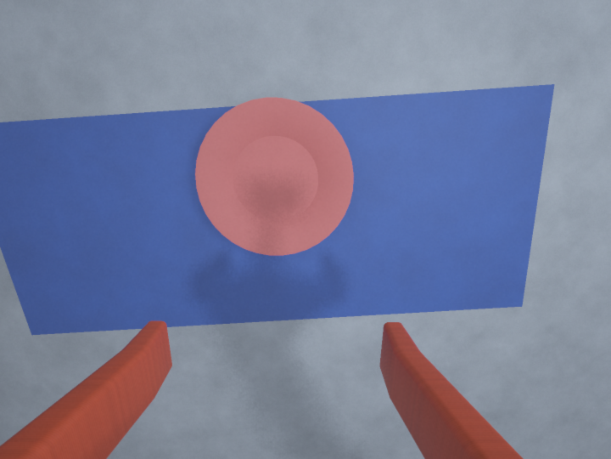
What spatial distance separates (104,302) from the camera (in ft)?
1.218

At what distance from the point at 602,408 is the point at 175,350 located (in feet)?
1.760

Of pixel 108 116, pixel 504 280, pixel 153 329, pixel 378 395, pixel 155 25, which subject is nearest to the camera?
pixel 153 329

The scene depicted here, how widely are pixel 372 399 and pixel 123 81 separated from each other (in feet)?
1.448

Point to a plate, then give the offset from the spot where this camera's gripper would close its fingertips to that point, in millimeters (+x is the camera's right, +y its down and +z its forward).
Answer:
(274, 176), offset (-19, -97, 199)

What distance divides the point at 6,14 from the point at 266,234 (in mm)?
296

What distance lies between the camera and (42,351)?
15.42 inches

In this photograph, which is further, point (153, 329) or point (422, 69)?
point (422, 69)

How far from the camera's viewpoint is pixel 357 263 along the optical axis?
358 mm

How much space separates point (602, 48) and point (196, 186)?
39.1 centimetres

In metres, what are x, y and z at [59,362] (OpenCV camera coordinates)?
(-0.293, 0.158, 0.396)

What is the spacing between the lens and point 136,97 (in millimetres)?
309

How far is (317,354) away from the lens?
0.394 m

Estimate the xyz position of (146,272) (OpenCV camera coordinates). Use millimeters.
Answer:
(-173, 47, 361)

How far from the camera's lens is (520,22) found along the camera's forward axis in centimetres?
29.2

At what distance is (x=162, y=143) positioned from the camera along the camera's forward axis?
320mm

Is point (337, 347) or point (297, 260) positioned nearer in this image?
point (297, 260)

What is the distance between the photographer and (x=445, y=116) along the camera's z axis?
31.4 centimetres
